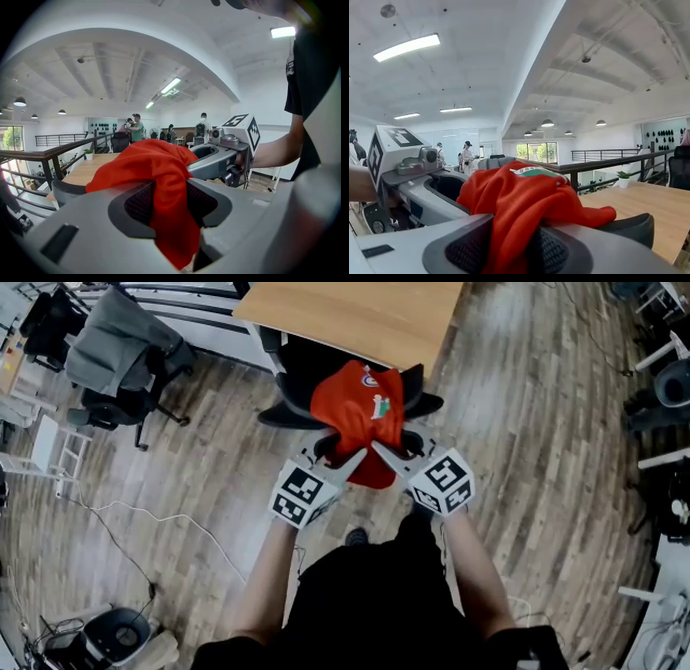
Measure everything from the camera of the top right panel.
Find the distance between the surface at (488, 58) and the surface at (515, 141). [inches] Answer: about 167.3 inches
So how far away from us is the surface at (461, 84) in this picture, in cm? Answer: about 433.2 centimeters
